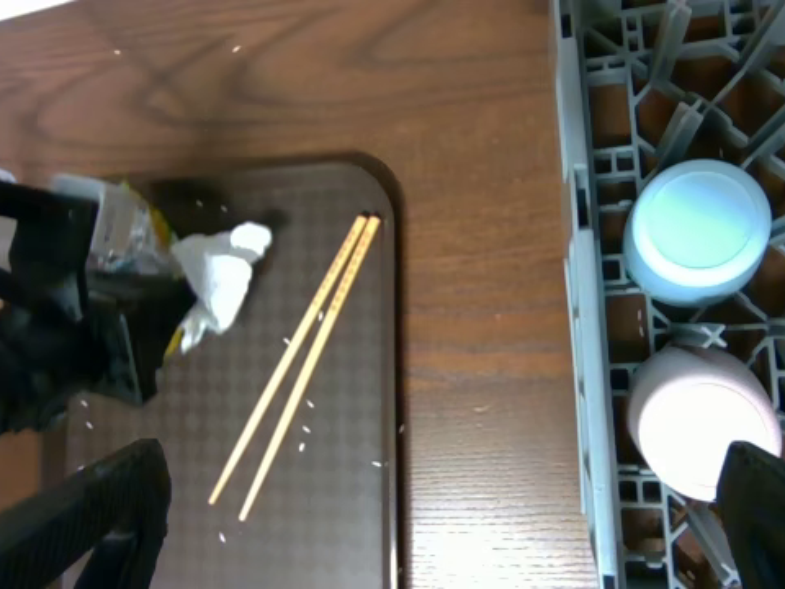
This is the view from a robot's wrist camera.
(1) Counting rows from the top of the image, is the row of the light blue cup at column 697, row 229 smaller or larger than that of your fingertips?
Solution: smaller
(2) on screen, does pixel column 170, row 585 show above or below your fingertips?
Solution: below
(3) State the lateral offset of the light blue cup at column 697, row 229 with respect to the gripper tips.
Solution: 10.6 centimetres to the right
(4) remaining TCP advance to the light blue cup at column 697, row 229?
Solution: 15.0 centimetres
